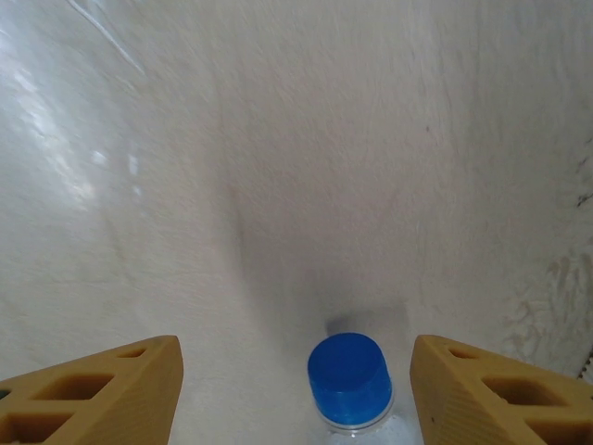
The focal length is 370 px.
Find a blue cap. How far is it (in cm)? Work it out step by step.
Pixel: (350, 380)
Opposite edges: (312, 392), (387, 369)
Size in the image = √((387 − 312)² + (392 − 369)²) = 78 px
Real size ≈ 2.9 cm
Distance = focal length × real size ÷ size in the image = 370 × 2.9 ÷ 78 = 13.8 cm
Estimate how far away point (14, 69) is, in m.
0.10
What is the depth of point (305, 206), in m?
0.13
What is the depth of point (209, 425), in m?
0.18
